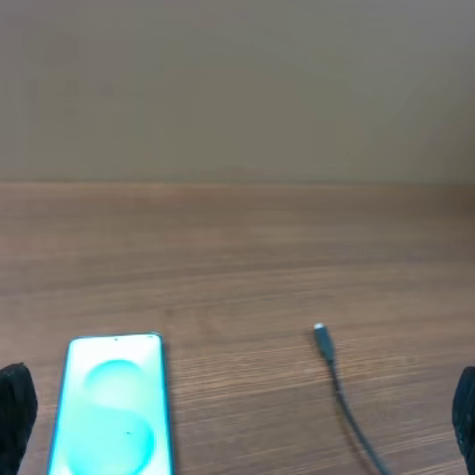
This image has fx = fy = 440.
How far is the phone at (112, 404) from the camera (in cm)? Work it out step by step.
Physical span ≈ 6.9 cm
Edge pixels: (59, 404), (167, 404)
Span in pixels = 167 - 59 = 108 px
Depth = focal length * physical span / span in pixels = 440 * 6.9 / 108 = 28.1 cm
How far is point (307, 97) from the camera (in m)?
0.626
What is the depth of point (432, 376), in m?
0.356
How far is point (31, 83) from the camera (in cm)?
51.6
